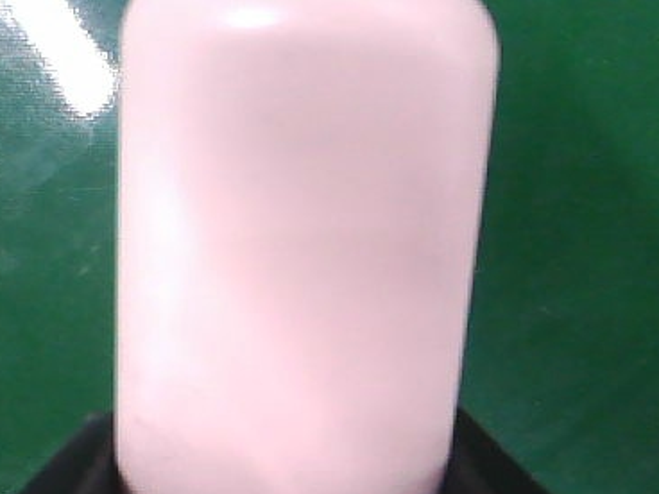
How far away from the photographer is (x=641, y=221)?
248mm

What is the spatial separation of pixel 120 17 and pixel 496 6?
0.099 meters

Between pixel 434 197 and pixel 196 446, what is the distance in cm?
4.0

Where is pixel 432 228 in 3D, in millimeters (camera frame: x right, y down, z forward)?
(12, -2, 102)

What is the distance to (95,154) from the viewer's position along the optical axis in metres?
0.240

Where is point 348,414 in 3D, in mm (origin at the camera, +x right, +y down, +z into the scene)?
(2, 19, 102)

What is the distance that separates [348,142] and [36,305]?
17.9 cm

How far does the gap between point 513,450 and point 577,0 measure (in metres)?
0.127

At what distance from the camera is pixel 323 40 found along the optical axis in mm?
93

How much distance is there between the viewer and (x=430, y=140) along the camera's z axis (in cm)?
9.8

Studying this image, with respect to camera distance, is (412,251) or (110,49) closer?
(412,251)

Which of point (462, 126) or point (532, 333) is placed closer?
point (462, 126)

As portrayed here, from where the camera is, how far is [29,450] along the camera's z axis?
25.8 cm

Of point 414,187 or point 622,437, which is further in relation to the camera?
point 622,437

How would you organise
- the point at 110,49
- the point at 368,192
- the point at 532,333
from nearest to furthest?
the point at 368,192, the point at 110,49, the point at 532,333

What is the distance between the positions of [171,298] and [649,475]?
0.209m

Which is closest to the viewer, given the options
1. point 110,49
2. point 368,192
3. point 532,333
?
point 368,192

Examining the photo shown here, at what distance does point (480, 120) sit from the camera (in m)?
0.103

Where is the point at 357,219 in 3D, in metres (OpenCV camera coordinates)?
(0.003, -0.003, 0.097)

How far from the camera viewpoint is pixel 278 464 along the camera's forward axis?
100mm

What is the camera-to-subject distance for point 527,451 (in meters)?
0.264

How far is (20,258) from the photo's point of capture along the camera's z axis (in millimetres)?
247

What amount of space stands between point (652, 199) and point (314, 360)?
0.571ft
